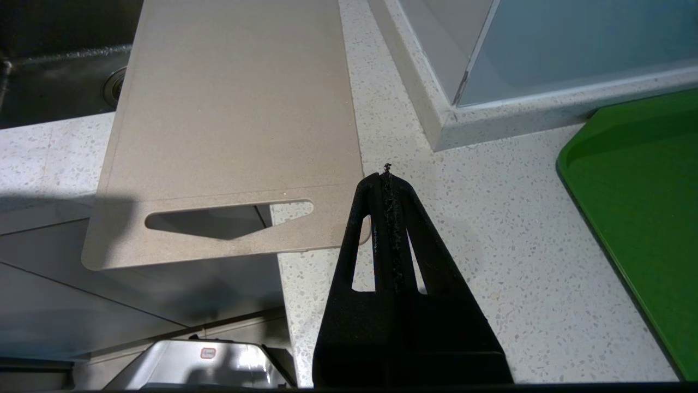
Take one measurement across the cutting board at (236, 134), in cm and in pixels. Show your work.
Physical size ≈ 24.9 cm
Edge pixels: (111, 134), (356, 134)
Size in pixels = 356 - 111 = 245 px
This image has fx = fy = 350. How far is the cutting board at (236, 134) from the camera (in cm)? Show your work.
Distance = focal length · physical size / size in pixels = 350 · 24.9 / 245 = 35.6 cm
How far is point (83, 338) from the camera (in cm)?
83.1
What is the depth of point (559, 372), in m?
0.268
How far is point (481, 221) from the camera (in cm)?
32.5
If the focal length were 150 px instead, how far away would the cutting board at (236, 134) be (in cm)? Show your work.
Distance = focal length · physical size / size in pixels = 150 · 24.9 / 245 = 15.2 cm
